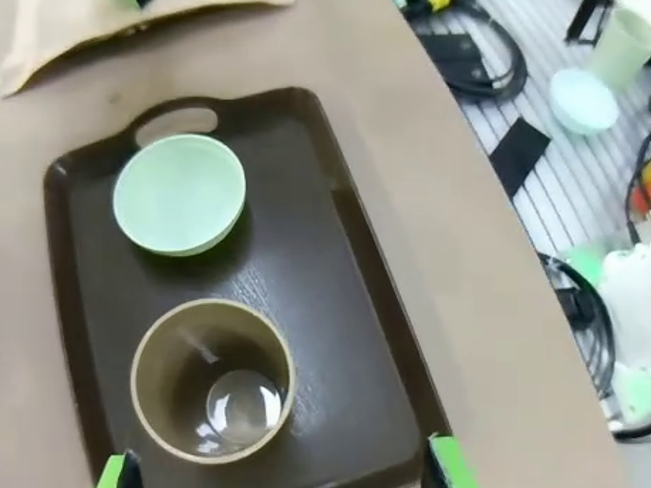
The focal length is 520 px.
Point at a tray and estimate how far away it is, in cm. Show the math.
Location: (299, 258)
Edges: (73, 384), (382, 262)
Apparent size = sqrt((382 - 73)^2 + (384 - 262)^2) = 332 px
True size: about 28.3 cm
Depth = focal length * true size / apparent size = 520 * 28.3 / 332 = 44.3 cm
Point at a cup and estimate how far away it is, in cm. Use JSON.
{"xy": [630, 40], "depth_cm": 57.5}
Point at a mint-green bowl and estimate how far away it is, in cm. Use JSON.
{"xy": [182, 187], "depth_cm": 41.8}
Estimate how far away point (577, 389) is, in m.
0.43
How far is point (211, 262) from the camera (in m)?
0.45
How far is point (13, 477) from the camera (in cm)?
38.6
